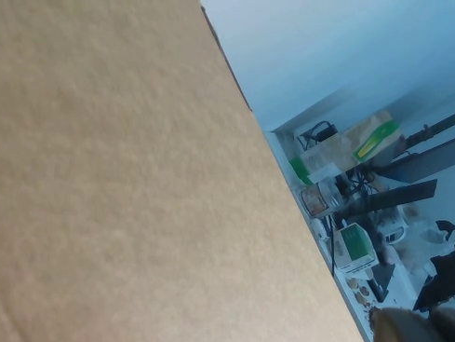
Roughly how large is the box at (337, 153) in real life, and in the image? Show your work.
Actual size ≈ 22.5 cm
Edges: (297, 175), (396, 123)
Size in pixels = √((396 − 297)² + (175 − 123)²) = 112 px
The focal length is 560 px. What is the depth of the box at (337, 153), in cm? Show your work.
Depth = focal length × actual size / size in pixels = 560 × 22.5 / 112 = 112.5 cm
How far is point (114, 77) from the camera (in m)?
0.151
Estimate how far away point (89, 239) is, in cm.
11.6
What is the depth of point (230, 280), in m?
0.155
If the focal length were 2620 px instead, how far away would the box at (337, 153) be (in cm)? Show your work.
Depth = focal length × actual size / size in pixels = 2620 × 22.5 / 112 = 526.3 cm
